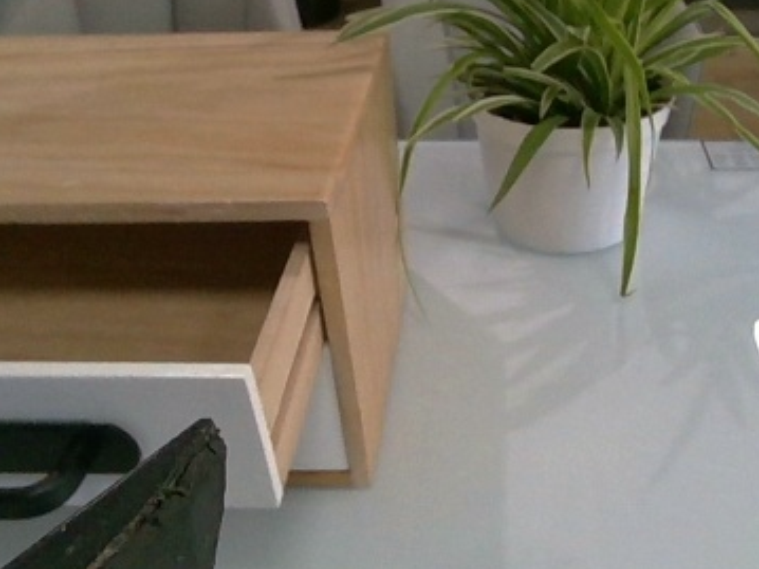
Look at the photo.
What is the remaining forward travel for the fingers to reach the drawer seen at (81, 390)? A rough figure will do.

It's 0.19 metres.

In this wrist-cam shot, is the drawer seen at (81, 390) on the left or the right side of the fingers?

Should be left.

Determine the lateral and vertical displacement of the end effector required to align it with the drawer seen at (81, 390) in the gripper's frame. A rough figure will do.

Shift 0.18 metres left and 0.14 metres down.

